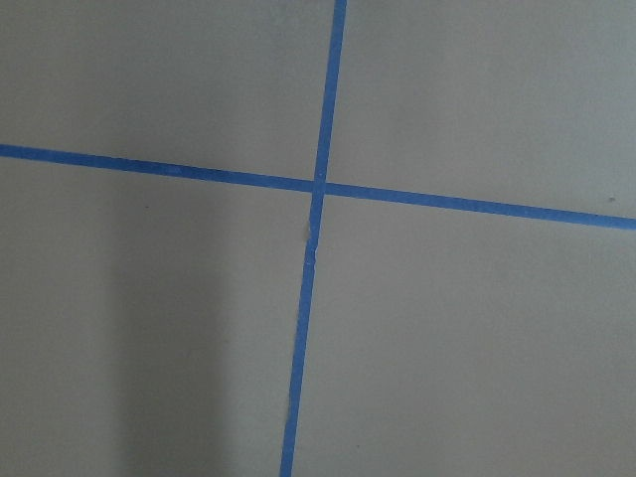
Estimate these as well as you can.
1. depth from camera for point (361, 289)
No need to be exact. Reply in plain English.
About 39 cm.
2. depth from camera for point (125, 275)
No need to be exact. Reply in plain English.
About 38 cm.
3. depth from camera for point (271, 366)
No need to be exact. Reply in plain English.
About 39 cm.
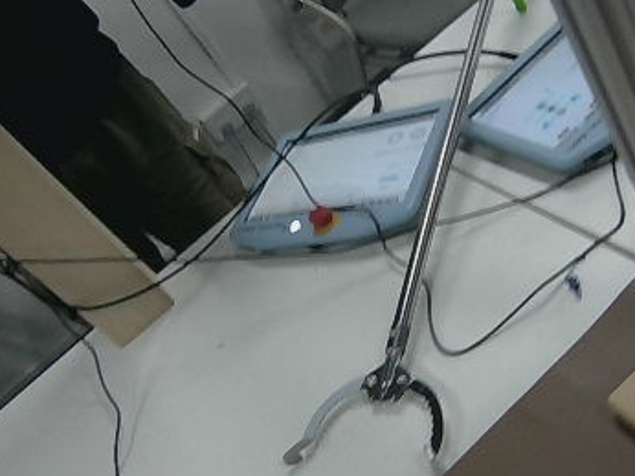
4. depth from camera for point (575, 364)
No need to be exact. Reply in plain English.
About 61 cm.
5. depth from camera for point (437, 374)
No need to be exact. Reply in plain English.
About 82 cm.
6. depth from camera for point (301, 6)
No need to be exact. Reply in plain English.
About 220 cm.
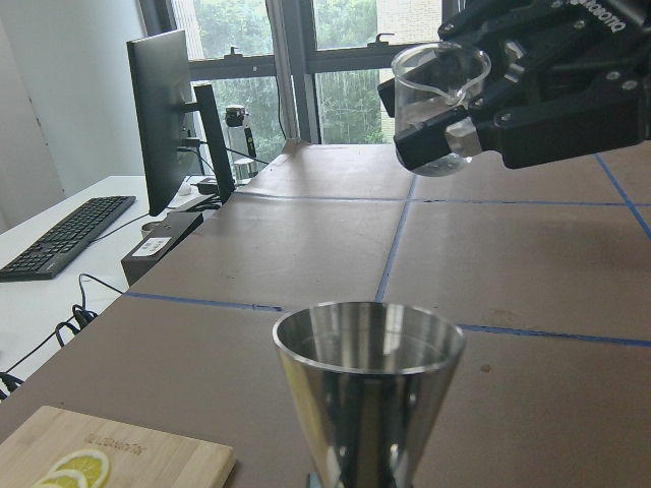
7. depth from camera for point (109, 281)
No need to be exact. Reply in plain English.
About 99 cm.
8. depth from camera for point (248, 198)
No need to be exact. Reply in plain English.
About 106 cm.
9. depth from camera for point (213, 357)
No need to be exact. Reply in plain English.
About 59 cm.
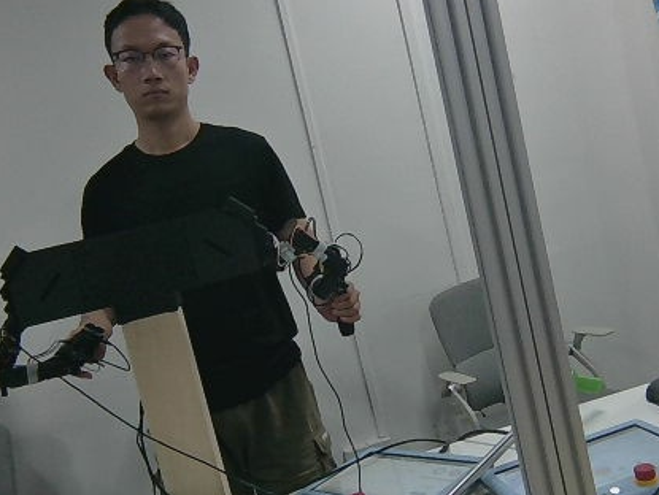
10. depth from camera for point (299, 23)
No need to be exact. Reply in plain English.
About 257 cm.
11. depth from camera for point (624, 470)
No need to be exact. Reply in plain English.
About 105 cm.
12. depth from camera for point (23, 113)
No need to be exact. Reply in plain English.
About 242 cm.
